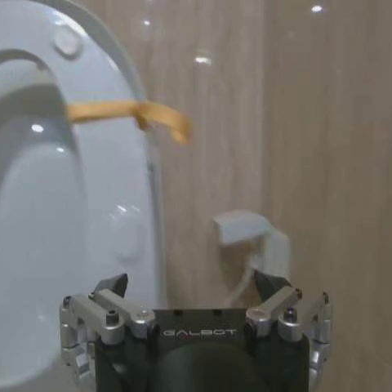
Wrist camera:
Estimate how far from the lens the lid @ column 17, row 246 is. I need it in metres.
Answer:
It's about 0.347 metres away.
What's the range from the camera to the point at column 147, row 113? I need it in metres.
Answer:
Roughly 0.329 metres from the viewpoint.
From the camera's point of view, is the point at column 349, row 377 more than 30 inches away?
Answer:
No.
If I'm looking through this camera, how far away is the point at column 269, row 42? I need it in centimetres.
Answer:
Approximately 60.7 centimetres.
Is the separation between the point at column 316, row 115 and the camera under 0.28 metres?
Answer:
No.
